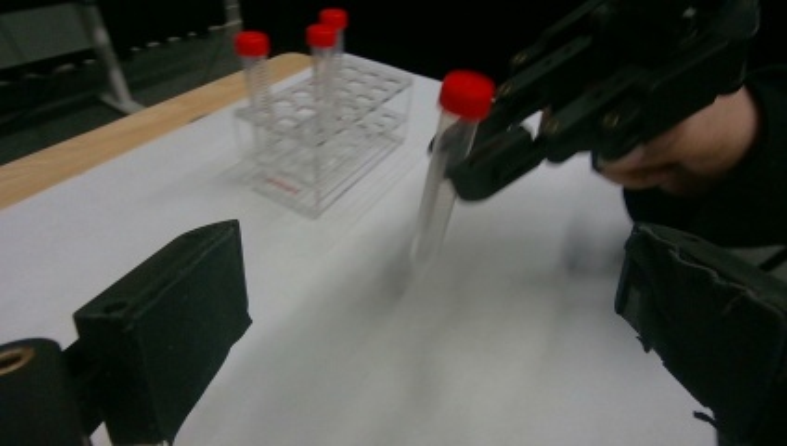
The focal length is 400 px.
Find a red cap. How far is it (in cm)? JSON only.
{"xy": [468, 88], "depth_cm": 15.8}
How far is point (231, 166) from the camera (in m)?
0.379
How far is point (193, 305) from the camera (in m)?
0.073
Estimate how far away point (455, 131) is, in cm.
16.7
